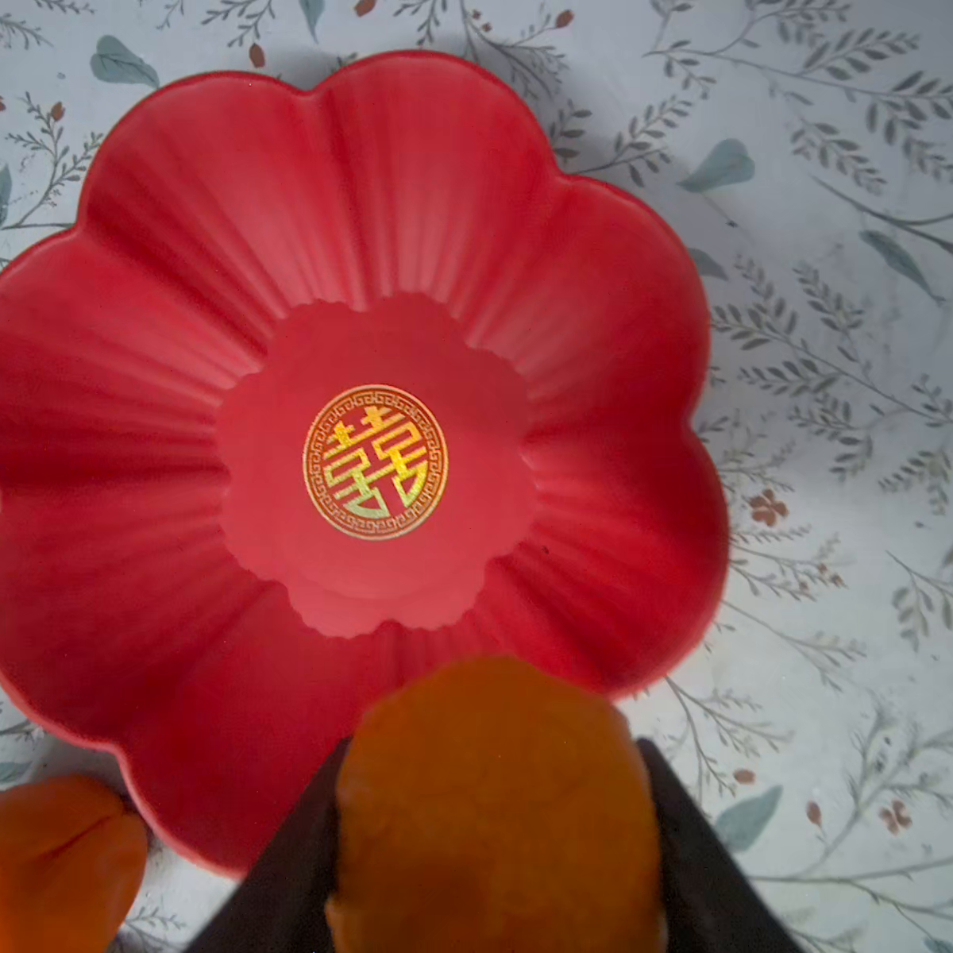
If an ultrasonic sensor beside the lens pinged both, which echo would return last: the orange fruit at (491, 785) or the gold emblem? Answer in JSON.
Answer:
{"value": "the gold emblem"}
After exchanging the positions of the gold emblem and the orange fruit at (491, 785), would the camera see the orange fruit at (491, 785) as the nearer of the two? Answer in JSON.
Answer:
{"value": "no"}
